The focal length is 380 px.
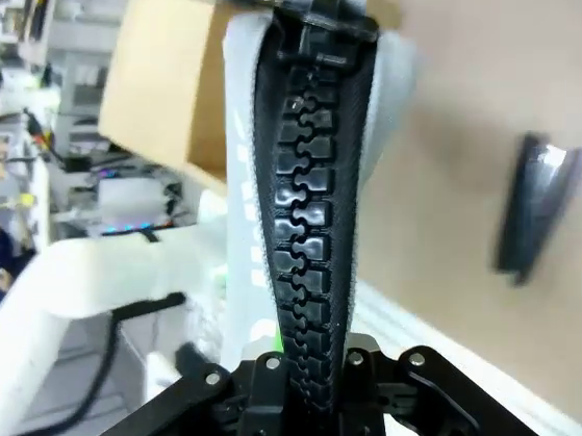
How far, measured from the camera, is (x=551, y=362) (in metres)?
0.259

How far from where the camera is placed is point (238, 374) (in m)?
0.106

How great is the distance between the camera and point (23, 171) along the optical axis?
204.5cm

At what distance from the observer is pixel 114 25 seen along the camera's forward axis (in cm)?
245.8

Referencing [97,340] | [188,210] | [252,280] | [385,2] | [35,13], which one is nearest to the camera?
[252,280]

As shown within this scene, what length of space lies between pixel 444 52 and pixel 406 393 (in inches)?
11.95

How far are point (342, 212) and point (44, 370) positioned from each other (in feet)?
1.766

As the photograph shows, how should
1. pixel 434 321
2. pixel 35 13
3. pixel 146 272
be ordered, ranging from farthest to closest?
pixel 35 13 → pixel 146 272 → pixel 434 321

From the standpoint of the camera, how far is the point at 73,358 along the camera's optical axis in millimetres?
2882

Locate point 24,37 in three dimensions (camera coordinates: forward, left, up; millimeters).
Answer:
(1657, 1558, 1065)

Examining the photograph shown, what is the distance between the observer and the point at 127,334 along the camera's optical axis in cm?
300.0

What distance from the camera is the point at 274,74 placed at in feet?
0.292

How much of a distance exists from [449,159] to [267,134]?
26.9cm

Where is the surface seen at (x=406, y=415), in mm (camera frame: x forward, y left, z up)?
(102, -36, -61)

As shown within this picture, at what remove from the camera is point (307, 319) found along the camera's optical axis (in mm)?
93

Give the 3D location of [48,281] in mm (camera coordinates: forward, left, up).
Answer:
(443, 332, -87)

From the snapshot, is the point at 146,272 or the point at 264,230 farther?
the point at 146,272

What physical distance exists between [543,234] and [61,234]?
2.363 metres

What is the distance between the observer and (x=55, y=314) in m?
0.453

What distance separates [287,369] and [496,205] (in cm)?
26.2

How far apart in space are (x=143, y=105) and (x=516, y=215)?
0.444 metres

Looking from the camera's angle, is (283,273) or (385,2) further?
(385,2)
